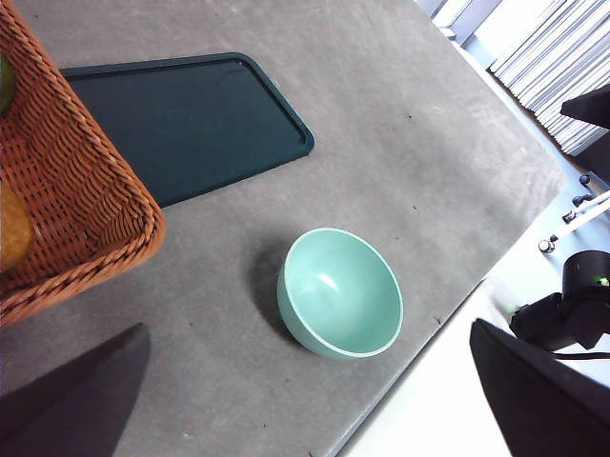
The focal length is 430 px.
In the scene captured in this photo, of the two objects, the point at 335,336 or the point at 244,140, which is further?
the point at 244,140

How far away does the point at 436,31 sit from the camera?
0.954 meters

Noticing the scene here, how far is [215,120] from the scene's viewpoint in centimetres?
47.3

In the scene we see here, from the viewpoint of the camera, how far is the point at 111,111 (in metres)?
0.409

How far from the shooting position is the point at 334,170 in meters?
0.535

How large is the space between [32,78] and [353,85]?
0.447 metres

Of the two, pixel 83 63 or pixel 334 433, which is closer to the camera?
pixel 334 433

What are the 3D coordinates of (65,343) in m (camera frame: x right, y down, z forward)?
(-0.167, 0.077, 0.295)

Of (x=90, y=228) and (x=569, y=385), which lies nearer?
(x=569, y=385)

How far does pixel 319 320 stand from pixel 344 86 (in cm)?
39.1

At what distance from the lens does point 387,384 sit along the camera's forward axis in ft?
1.350

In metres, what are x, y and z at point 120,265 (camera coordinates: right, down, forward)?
(-0.123, 0.023, 0.278)

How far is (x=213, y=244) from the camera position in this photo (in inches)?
15.52

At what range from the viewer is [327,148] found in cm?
55.2

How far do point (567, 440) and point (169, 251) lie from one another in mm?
334

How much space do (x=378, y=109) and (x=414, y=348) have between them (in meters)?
0.378

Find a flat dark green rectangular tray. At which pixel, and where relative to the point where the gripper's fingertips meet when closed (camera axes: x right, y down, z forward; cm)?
[180, 124], offset (-13.6, -13.7, 32.1)

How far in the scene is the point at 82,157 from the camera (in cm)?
32.0
